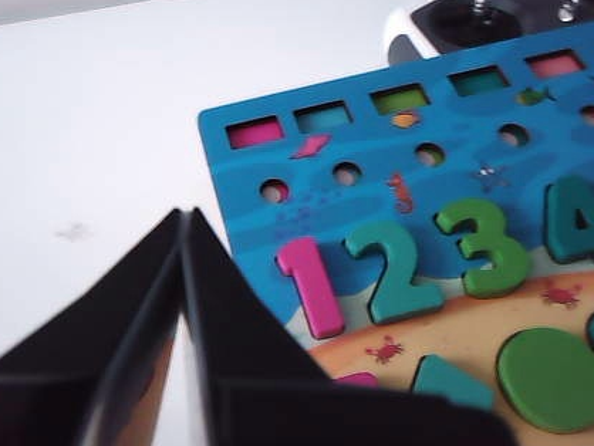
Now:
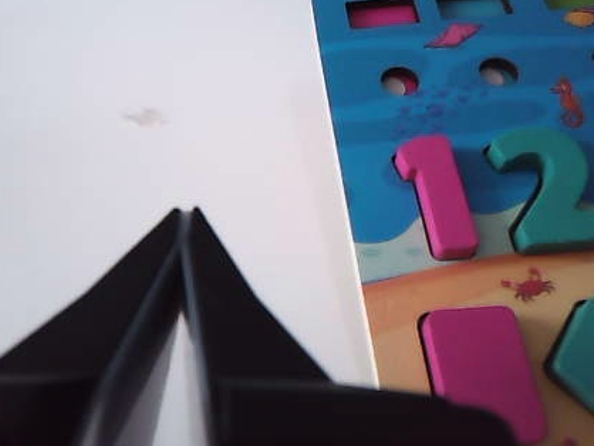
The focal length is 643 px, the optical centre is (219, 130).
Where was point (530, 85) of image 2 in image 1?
[372, 182]
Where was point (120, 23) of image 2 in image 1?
[33, 141]
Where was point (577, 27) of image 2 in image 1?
[402, 128]
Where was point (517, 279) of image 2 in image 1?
[376, 346]
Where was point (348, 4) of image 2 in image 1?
[228, 128]
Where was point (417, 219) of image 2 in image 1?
[298, 307]
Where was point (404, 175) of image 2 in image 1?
[285, 272]
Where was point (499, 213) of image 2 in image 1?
[358, 294]
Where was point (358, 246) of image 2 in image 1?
hidden
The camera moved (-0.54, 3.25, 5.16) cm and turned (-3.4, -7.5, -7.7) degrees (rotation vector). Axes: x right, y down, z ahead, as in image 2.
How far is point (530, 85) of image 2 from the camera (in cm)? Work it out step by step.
In image 1: (372, 182)
Lens distortion: small
Corrected for the turn = (372, 182) rotated by (3.4, 7.5, 7.7) degrees = (457, 172)
Disparity in y = 172 - 85 = 87 px
Pixels from centre = 172 - 130 = 42 px
Depth = (focal length * move down - pixels from centre * move ahead) / disparity = (643 * 3.25 - 42 * 5.16) / 87 = (2089.75 - 216.72) / 87 = 1873.03 / 87 = 21.5 cm
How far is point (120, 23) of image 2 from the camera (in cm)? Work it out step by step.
In image 1: (33, 141)
Lens distortion: small
Corrected for the turn = (33, 141) rotated by (3.4, 7.5, 7.7) degrees = (124, 84)
Disparity in y = 84 - 23 = 61 px
Pixels from centre = 84 - 130 = -46 px
Depth = (focal length * move down - pixels from centre * move ahead) / disparity = (643 * 3.25 - (-46) * 5.16) / 61 = (2089.75 - (-237.36)) / 61 = 2327.11 / 61 = 38.1 cm
